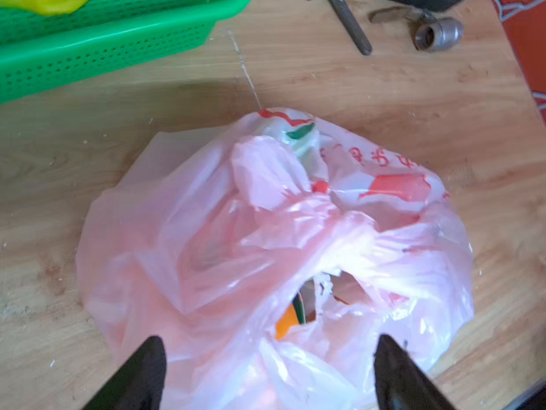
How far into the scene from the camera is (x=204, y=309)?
0.15 meters

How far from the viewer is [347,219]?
0.17 meters

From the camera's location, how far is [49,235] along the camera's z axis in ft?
0.85

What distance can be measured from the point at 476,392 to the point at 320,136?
375 mm

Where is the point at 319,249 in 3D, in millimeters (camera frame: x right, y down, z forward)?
(24, 21, 155)

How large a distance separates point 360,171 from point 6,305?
297 millimetres

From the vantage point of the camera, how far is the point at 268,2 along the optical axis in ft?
1.27

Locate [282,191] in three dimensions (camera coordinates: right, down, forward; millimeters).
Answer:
(6, -8, 173)

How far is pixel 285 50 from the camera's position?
1.252 ft

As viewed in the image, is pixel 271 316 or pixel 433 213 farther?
pixel 433 213

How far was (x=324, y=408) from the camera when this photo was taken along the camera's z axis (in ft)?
0.55

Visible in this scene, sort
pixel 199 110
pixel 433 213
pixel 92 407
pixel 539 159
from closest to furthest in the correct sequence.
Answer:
pixel 92 407 < pixel 433 213 < pixel 199 110 < pixel 539 159

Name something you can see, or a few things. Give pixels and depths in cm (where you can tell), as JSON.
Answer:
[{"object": "green basket", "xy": [67, 60]}, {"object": "plastic bag", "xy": [250, 248], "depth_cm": 15.9}]

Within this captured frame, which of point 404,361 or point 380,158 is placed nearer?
point 404,361

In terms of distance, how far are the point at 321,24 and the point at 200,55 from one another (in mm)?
188

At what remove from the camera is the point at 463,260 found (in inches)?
9.22

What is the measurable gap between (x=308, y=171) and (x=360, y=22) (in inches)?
14.15

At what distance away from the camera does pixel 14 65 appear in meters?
0.19
